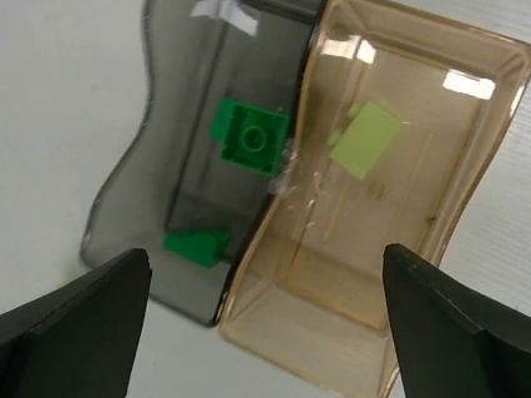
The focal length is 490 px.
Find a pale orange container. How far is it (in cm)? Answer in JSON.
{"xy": [307, 305], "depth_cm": 27.7}
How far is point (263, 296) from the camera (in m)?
0.268
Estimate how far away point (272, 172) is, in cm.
25.0
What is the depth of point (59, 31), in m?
0.307
